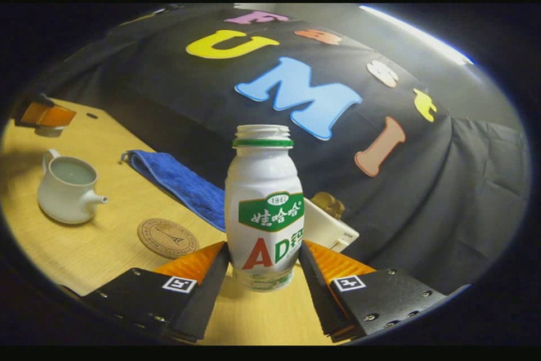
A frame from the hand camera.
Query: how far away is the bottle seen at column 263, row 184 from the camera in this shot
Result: About 10.0 centimeters
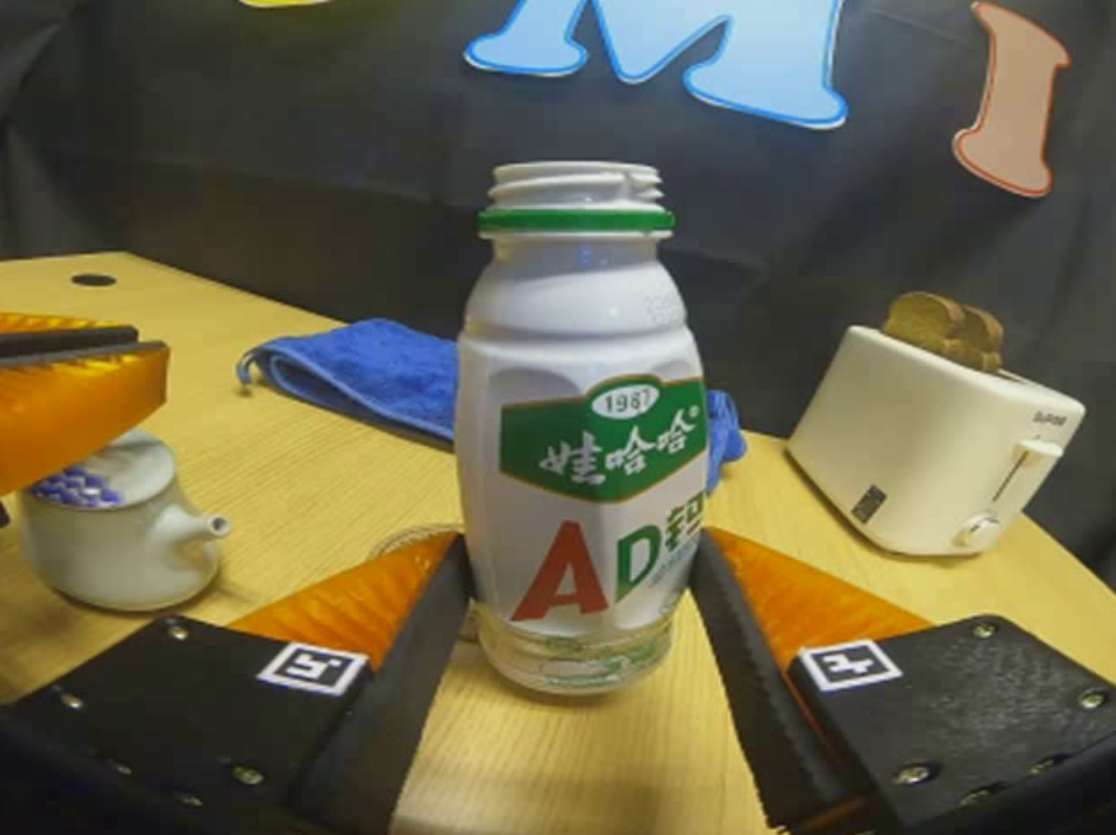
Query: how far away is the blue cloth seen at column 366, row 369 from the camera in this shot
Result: About 36.2 centimeters
